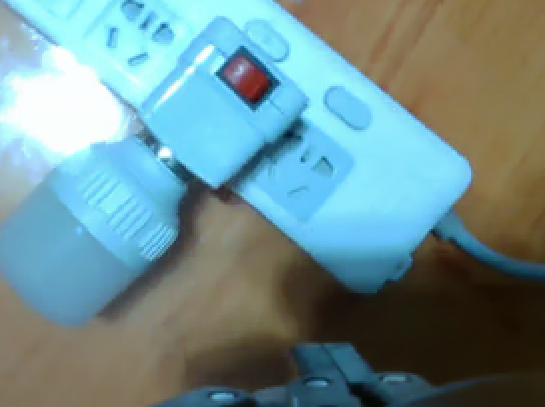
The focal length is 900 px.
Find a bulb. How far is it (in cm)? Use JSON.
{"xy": [88, 230], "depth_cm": 29.8}
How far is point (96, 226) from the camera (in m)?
0.298
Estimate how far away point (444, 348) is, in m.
0.393
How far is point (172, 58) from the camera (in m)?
0.363
